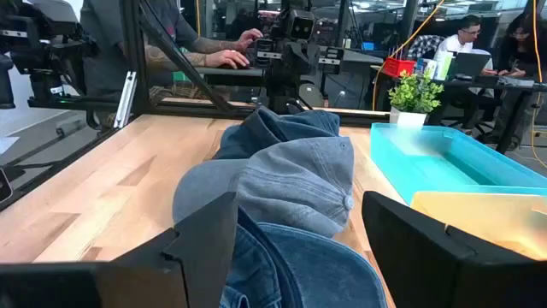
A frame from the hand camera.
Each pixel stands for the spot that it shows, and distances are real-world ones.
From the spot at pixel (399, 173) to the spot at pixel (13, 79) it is 89.4cm.
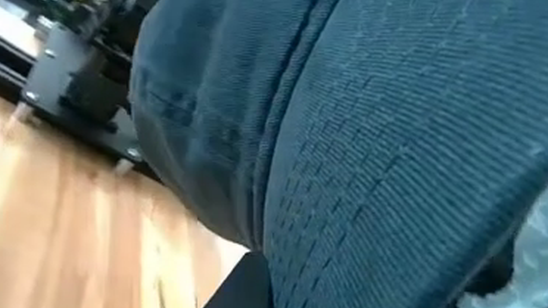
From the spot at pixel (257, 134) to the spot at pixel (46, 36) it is 50.1cm.
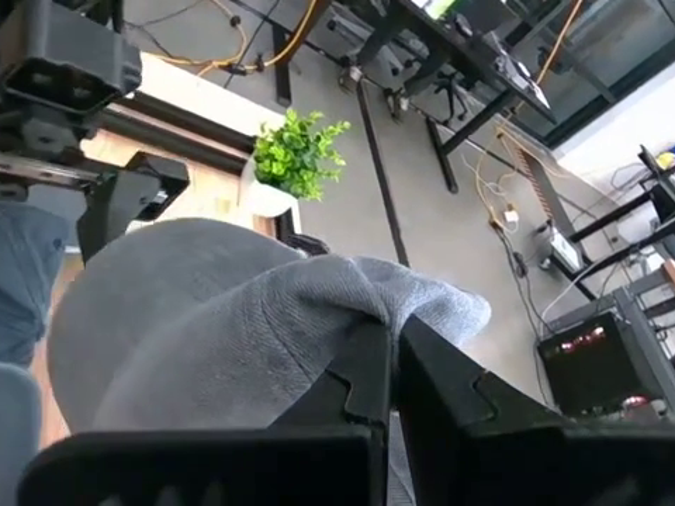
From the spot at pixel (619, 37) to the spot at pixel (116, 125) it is 509.1cm.
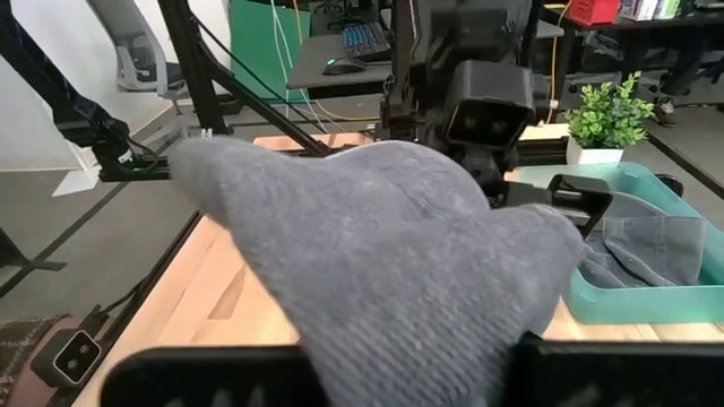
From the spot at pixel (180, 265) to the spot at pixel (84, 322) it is 14.7cm.
